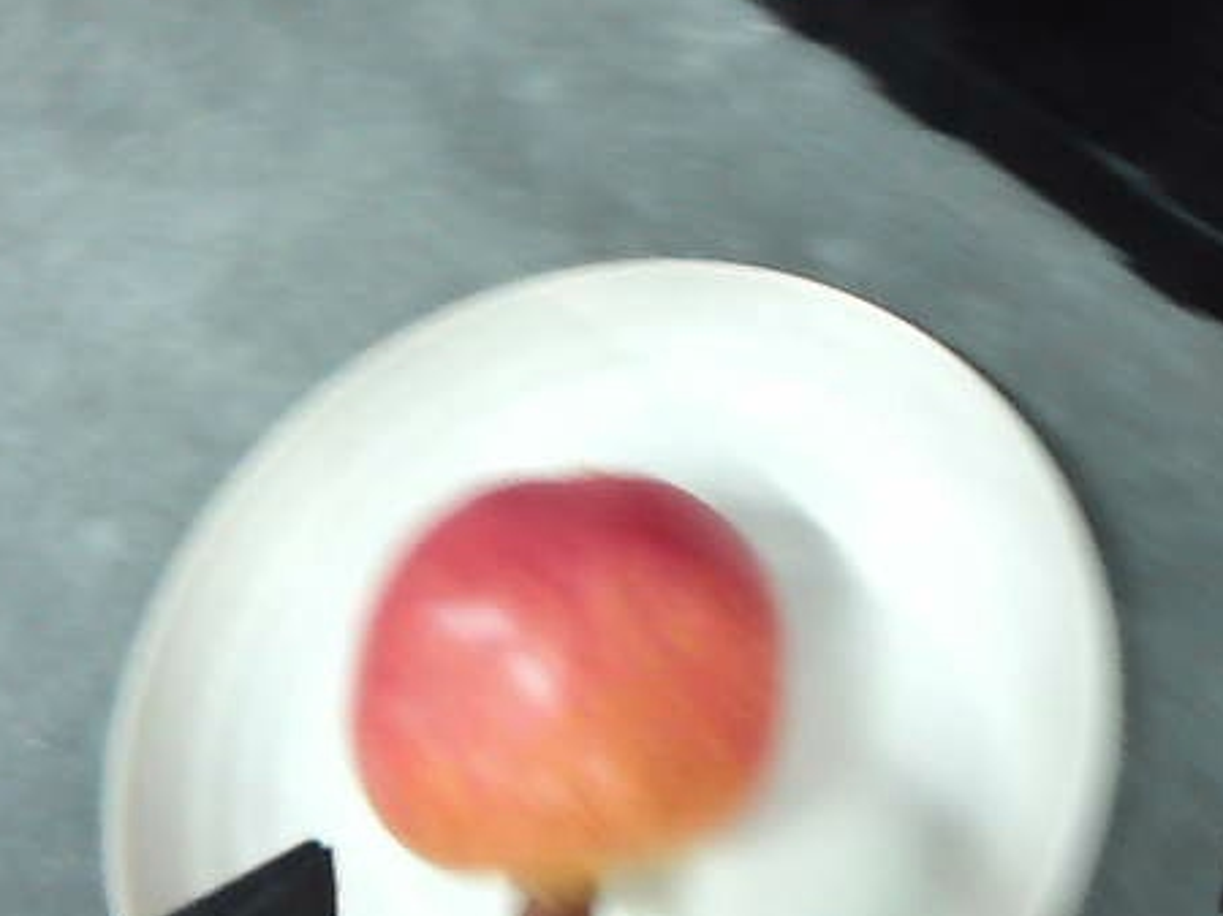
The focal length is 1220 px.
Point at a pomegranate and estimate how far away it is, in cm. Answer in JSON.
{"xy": [569, 683], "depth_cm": 19.7}
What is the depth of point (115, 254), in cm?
34.7
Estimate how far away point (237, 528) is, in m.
0.28
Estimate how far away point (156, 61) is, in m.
0.37
